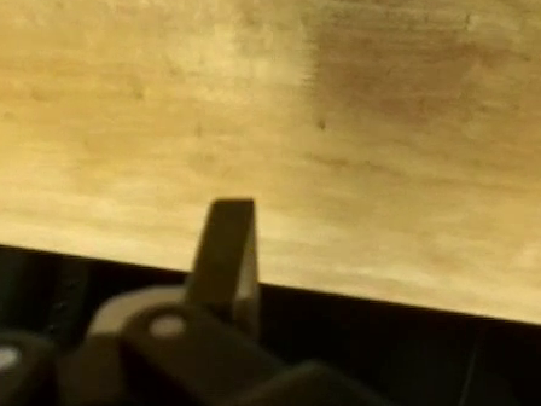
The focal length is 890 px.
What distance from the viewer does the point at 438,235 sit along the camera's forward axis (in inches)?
14.13

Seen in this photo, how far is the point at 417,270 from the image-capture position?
1.232 ft

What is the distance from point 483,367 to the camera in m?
0.39

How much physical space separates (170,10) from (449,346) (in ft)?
0.64

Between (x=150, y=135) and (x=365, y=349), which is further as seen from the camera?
(x=365, y=349)

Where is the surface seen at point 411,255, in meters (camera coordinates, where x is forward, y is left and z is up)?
(0.370, -0.060, -0.022)

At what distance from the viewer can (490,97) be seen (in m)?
0.31

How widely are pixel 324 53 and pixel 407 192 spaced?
0.07 meters

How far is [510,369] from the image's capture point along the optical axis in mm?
394

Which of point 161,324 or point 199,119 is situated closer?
point 161,324

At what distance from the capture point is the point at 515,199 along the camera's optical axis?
13.37 inches

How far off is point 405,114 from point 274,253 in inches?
3.73

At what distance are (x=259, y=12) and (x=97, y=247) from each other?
14.8cm

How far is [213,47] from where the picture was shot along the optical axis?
318mm

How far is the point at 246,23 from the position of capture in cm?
30.8

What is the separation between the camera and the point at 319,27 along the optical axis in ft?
0.99

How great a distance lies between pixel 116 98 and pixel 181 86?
2.7cm

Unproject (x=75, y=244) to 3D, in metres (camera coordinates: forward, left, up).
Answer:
(0.403, 0.086, -0.018)

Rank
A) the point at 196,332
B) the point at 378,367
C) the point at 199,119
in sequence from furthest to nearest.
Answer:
the point at 378,367
the point at 199,119
the point at 196,332

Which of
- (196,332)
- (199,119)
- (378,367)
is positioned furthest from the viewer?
(378,367)

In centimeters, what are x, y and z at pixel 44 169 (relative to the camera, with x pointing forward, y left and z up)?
(37.4, 9.2, 1.4)

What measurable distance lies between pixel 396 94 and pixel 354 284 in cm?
10.4
